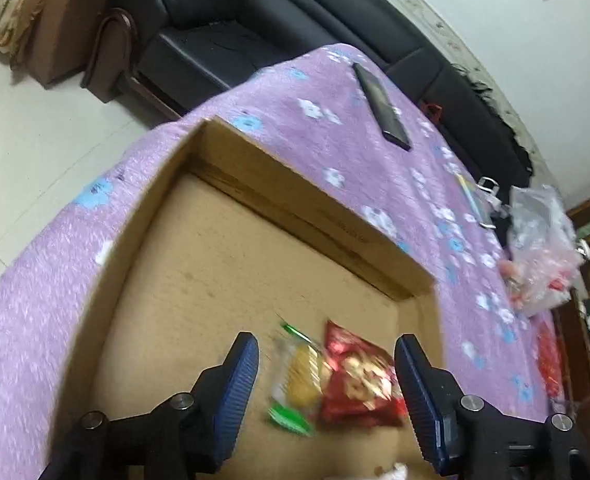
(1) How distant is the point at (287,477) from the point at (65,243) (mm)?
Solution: The point at (65,243) and the point at (287,477) are 150mm apart.
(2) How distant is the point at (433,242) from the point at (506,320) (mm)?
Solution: The point at (506,320) and the point at (433,242) are 212mm apart.
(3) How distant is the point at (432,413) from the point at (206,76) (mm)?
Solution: The point at (206,76) and the point at (432,413) are 1006mm apart.
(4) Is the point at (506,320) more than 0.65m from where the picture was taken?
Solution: no
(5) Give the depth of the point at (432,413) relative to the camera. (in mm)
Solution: Measured from the camera, the point at (432,413) is 70mm away.
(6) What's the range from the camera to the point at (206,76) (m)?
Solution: Along the camera's viewing axis, the point at (206,76) is 0.859m out.
